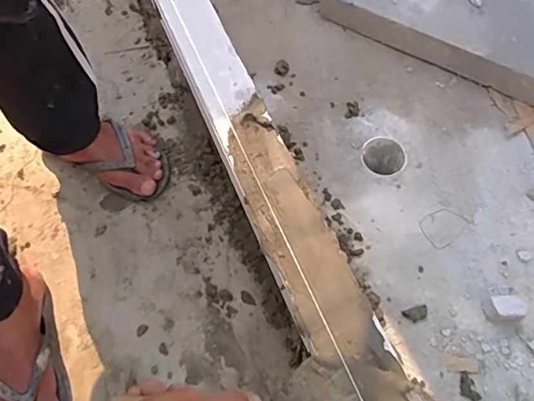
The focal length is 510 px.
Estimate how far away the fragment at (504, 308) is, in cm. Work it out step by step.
Edge pixels: (482, 309), (526, 307)
Actual span ≈ 6.4 cm
Span in pixels = √((526 − 482)² + (309 − 307)²) = 44 px
Distance from the camera = focal length × actual span / span in pixels = 510 × 6.4 / 44 = 74.2 cm
